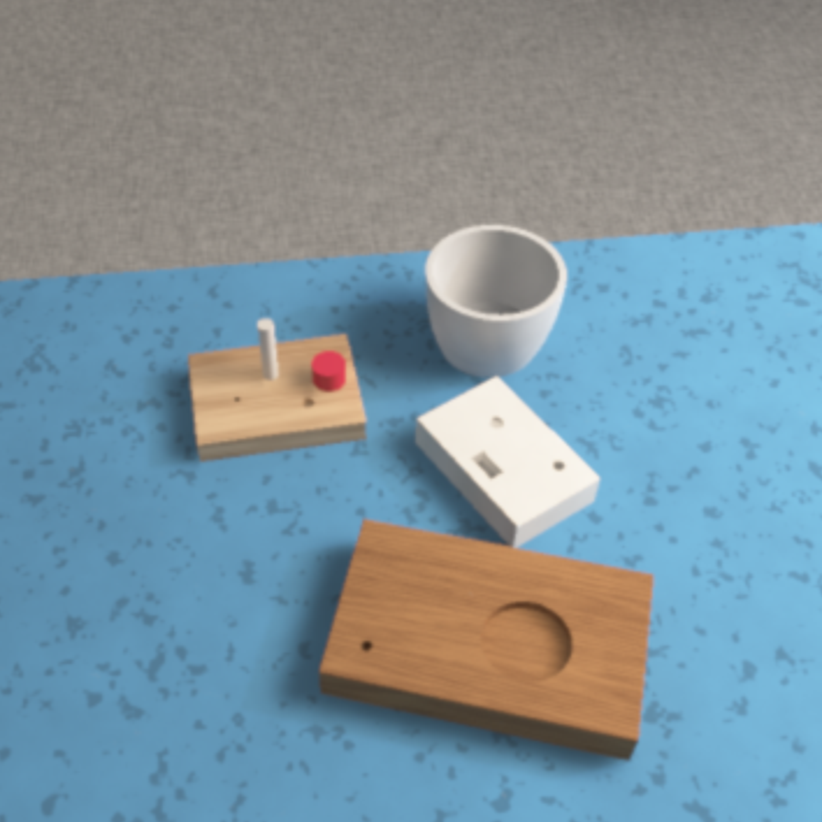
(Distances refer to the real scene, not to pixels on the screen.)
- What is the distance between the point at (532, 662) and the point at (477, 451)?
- 13 cm.
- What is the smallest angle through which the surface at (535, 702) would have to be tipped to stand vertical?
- 90°.
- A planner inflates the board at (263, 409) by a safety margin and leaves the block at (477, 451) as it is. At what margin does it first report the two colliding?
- 3 cm.
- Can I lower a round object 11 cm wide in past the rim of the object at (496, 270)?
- No.
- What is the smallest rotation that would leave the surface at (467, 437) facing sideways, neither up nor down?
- 90°.
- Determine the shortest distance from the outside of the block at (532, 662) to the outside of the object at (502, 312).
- 13 cm.
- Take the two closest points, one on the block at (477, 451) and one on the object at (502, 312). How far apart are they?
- 1 cm.
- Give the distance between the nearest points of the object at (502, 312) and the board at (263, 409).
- 5 cm.
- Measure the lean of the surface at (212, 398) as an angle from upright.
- 90°.
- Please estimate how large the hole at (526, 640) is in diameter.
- 5 cm.
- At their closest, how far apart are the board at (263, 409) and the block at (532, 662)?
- 7 cm.
